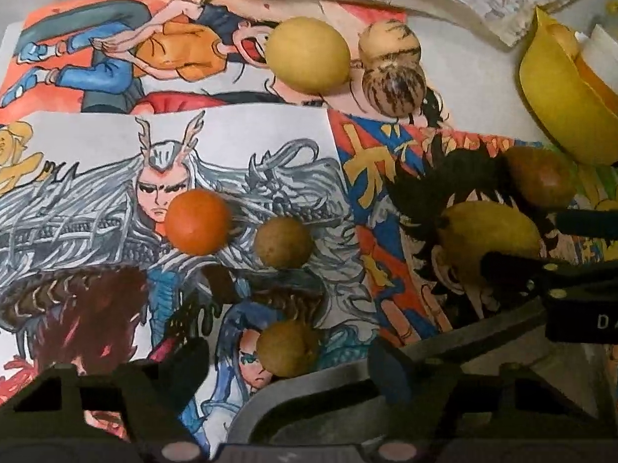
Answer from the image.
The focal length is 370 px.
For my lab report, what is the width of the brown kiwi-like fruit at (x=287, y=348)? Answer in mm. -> I'd put it at 29 mm.
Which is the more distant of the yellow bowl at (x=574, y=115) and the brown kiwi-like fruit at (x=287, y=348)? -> That's the yellow bowl.
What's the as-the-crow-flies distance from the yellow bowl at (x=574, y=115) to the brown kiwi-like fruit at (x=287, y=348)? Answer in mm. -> Around 371 mm.
